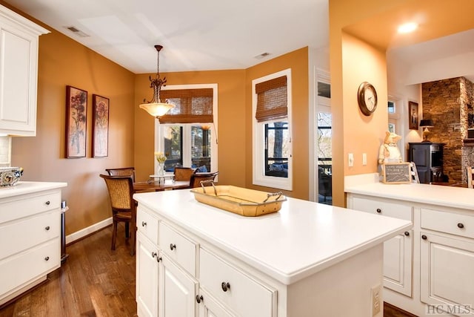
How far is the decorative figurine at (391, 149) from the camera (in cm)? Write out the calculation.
Endpoints: (390, 131), (390, 161)
Actual size ≈ 31.5 cm
Size in pixels = 161 − 131 = 30 px
Focal length ≈ 250 px
Distance = focal length × actual size / size in pixels = 250 × 31.5 / 30 = 262.5 cm
